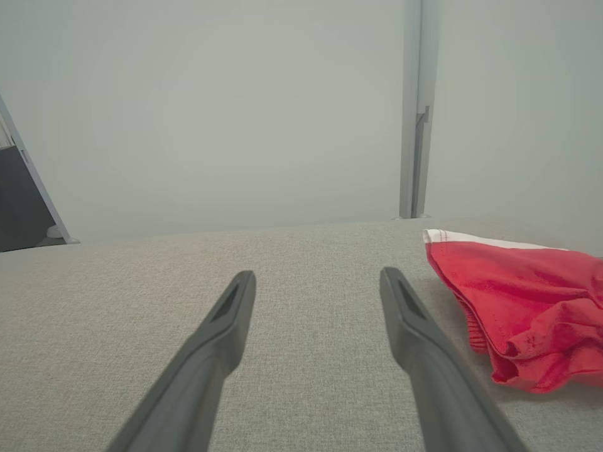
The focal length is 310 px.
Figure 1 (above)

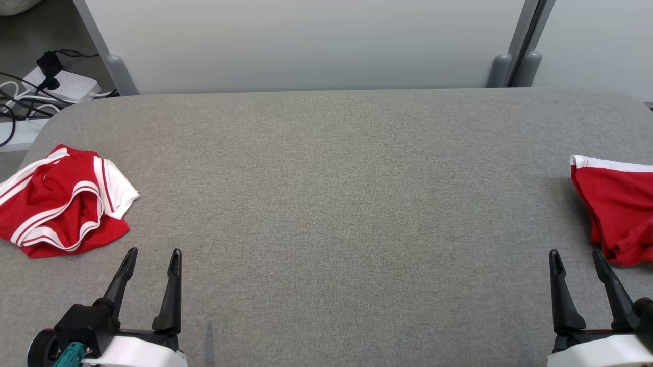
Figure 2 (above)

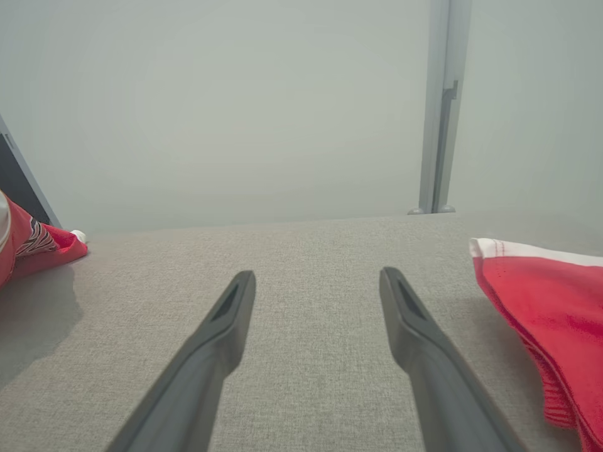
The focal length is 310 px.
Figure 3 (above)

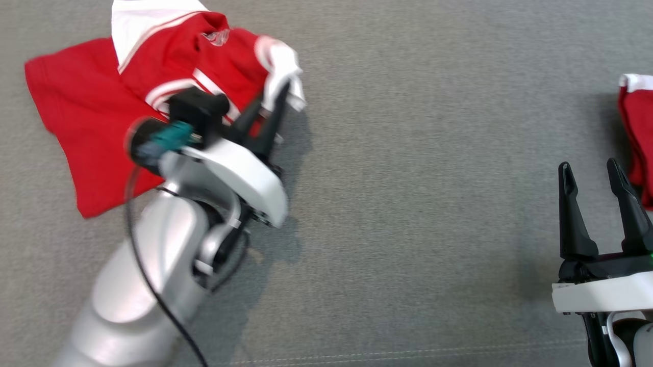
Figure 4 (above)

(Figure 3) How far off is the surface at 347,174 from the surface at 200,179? 35.0 cm
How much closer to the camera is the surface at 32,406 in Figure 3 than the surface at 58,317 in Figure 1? 13.2 cm
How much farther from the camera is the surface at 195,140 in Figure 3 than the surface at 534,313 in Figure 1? 48.1 cm
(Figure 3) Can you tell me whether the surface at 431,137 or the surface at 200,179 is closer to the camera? the surface at 431,137
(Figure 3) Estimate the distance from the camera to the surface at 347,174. 71.6 cm
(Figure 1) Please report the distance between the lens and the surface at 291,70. 70.3 cm
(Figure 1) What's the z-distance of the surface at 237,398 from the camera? 22.9 cm
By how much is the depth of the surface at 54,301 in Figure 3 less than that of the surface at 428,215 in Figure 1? 48.2 cm
